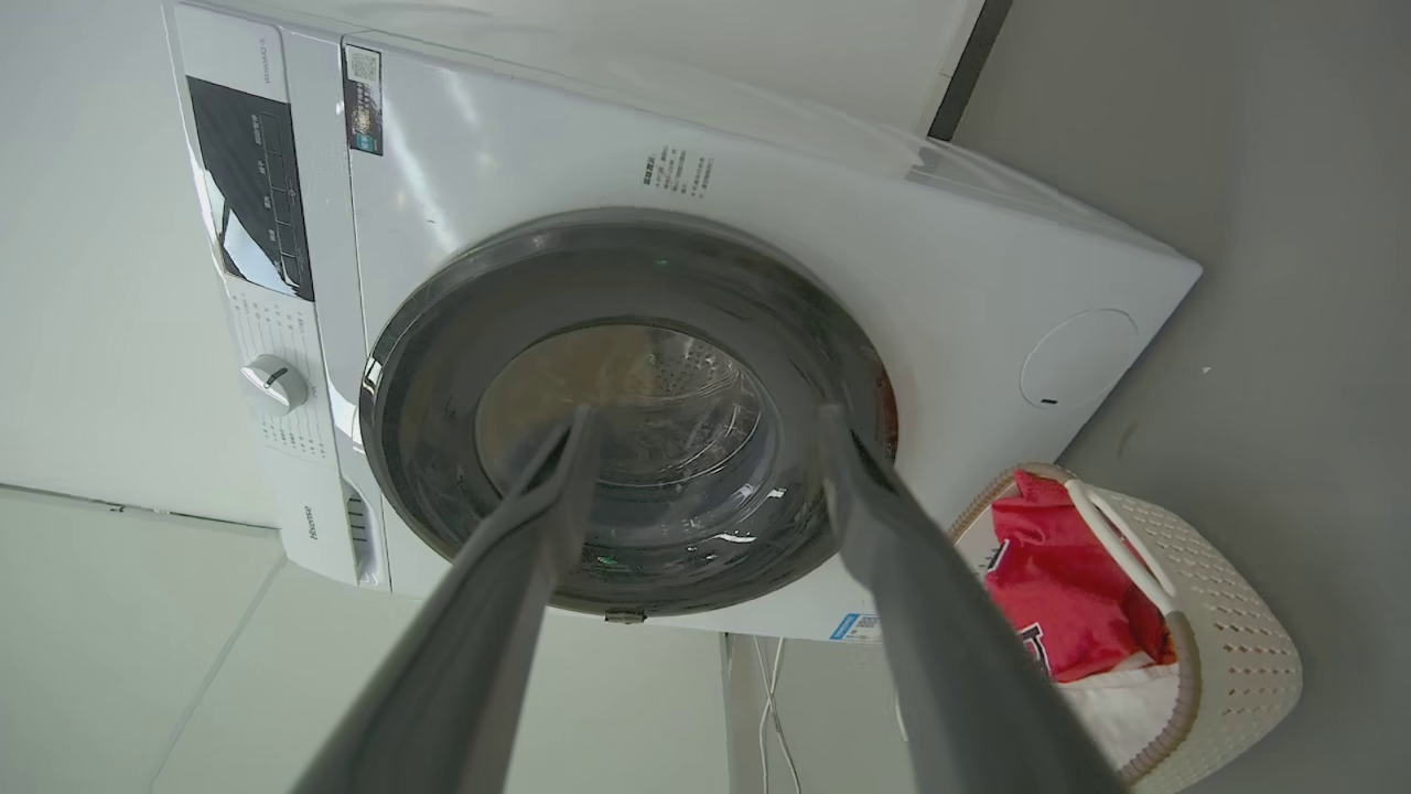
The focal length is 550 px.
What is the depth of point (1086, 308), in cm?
47.3
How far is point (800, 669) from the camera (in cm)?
117.3
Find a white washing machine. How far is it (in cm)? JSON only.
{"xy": [536, 224], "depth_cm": 38.7}
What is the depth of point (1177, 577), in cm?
35.5
